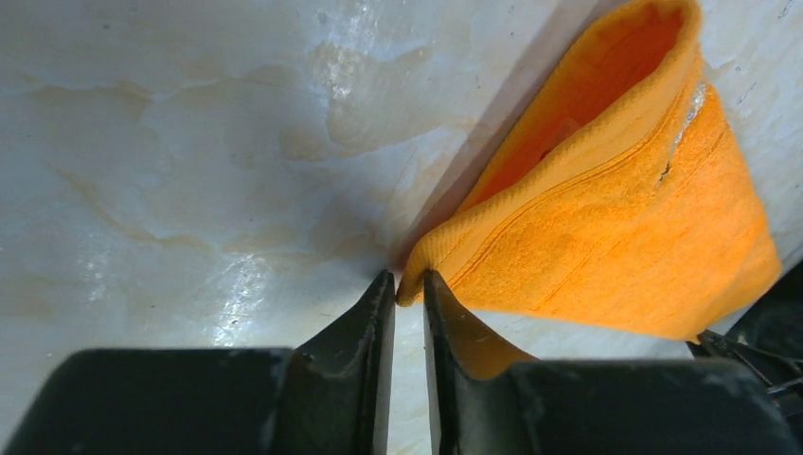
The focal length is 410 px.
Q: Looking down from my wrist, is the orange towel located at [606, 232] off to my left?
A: Nope.
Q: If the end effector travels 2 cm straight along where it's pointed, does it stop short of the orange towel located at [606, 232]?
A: Yep.
